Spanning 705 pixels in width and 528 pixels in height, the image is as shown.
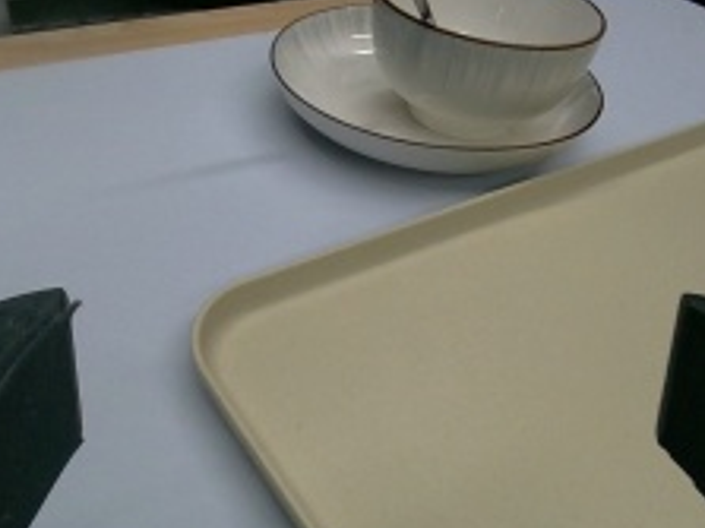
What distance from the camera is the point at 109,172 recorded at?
323 millimetres

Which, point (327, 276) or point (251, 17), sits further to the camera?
point (251, 17)

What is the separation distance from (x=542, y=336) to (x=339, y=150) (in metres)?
0.15

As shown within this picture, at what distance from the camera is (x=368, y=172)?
35.2 cm

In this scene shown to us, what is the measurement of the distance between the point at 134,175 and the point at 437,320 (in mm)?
162

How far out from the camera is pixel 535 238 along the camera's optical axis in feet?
1.05

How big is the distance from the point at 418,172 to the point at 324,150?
0.167 feet

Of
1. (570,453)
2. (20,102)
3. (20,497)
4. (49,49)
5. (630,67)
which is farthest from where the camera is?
(630,67)

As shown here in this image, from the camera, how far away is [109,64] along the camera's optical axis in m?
0.41

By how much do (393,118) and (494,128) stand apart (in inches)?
2.31

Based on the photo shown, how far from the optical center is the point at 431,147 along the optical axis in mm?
316

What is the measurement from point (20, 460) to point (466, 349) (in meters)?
0.20

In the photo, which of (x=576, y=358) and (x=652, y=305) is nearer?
(x=576, y=358)

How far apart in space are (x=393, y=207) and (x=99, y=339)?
0.501 ft

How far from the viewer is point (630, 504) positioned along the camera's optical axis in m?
0.22

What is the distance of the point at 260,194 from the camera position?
32.6 cm

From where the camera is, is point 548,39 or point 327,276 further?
point 548,39

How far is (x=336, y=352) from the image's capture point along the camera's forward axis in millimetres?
249

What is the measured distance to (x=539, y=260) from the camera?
1.005ft

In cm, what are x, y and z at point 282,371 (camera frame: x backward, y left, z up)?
(-23.8, 2.5, -3.8)

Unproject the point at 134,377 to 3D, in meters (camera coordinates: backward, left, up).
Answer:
(-0.232, 0.076, -0.039)

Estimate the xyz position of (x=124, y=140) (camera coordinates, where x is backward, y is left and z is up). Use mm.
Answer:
(-346, 117, 63)

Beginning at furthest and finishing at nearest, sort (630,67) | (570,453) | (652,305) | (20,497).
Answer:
(630,67), (652,305), (570,453), (20,497)
